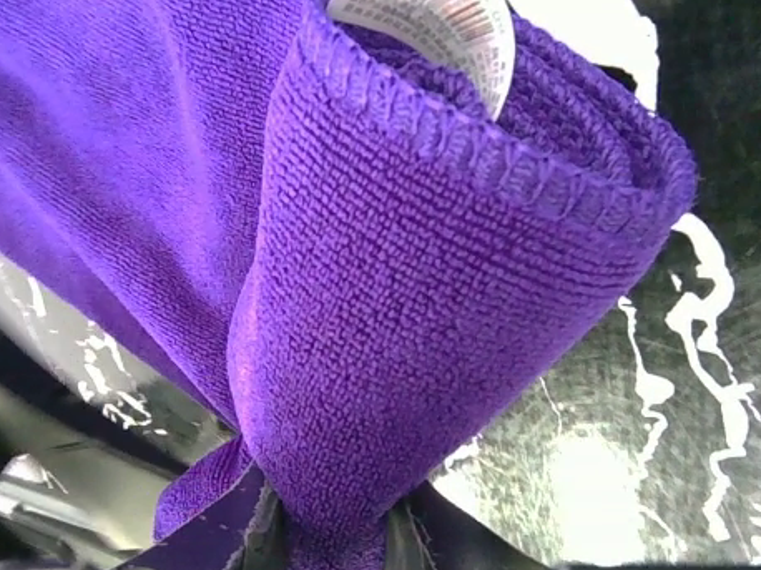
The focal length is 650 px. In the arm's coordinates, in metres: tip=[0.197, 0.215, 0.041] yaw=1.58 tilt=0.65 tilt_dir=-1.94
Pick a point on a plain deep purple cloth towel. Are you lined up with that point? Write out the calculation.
Plain deep purple cloth towel: at (286, 205)
Spot straight below the gripper: (406, 382)
Error right in the picture: about 0.013 m (measured parallel to the ground, though from here the point appears left of the landing spot)
Error up in the picture: about 0.072 m
Picture right, in the arm's axes = (cos(yaw), sin(yaw)) = (cos(1.58), sin(1.58)) = (-0.009, 1.000)
Picture up, in the arm's axes = (-sin(yaw), cos(yaw)) = (-1.000, -0.009)
Move = error right * picture right + error up * picture up = 0.013 * (-0.009, 1.000) + 0.072 * (-1.000, -0.009) = (-0.072, 0.012) m
Goal = tip + move = (0.197, 0.215) + (-0.072, 0.012) = (0.125, 0.227) m
Distance to move = sqrt((-0.072)^2 + 0.012^2) = 0.073 m
Lined up (within 0.02 m)? 0.073 >= 0.02, so no
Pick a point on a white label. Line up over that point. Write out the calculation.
White label: at (444, 14)
Spot straight below the gripper: (406, 382)
Error right in the picture: about 0.021 m
Error up in the picture: about 0.092 m
Picture right, in the arm's axes = (cos(yaw), sin(yaw)) = (cos(1.58), sin(1.58)) = (-0.009, 1.000)
Picture up, in the arm's axes = (-sin(yaw), cos(yaw)) = (-1.000, -0.009)
Move = error right * picture right + error up * picture up = 0.021 * (-0.009, 1.000) + 0.092 * (-1.000, -0.009) = (-0.092, 0.020) m
Goal = tip + move = (0.197, 0.215) + (-0.092, 0.020) = (0.105, 0.235) m
Distance to move = sqrt((-0.092)^2 + 0.020^2) = 0.094 m
Lined up to begin with (within 0.02 m)? 0.094 >= 0.02, so no
